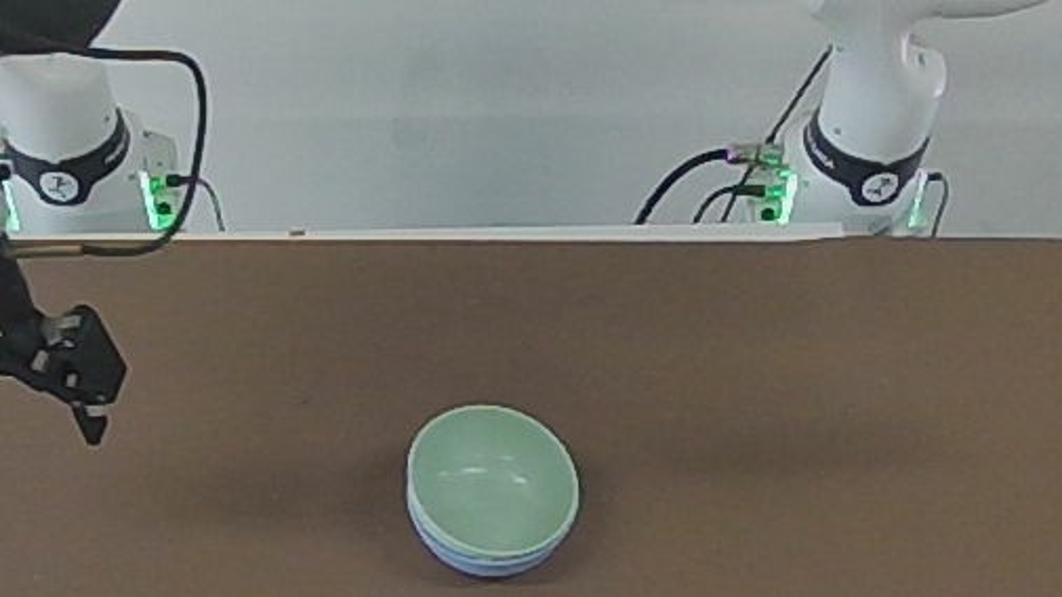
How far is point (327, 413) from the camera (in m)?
1.122
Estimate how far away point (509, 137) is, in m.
1.937
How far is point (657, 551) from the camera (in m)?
1.046
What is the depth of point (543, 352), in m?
1.171
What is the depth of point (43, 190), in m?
1.290
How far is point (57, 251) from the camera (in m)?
1.349
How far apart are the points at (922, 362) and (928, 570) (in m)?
0.224
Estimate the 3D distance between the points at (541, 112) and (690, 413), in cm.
91.7
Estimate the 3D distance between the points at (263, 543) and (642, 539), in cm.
30.8
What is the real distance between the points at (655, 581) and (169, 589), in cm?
38.5
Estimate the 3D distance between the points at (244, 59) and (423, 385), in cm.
87.8
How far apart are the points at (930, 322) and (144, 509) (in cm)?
72.7
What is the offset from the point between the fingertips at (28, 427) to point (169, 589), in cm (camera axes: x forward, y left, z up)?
18.8, -4.7, -11.9
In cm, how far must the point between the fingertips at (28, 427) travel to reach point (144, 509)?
23.6
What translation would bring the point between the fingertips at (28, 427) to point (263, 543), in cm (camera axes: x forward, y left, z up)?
21.4, -11.7, -8.4
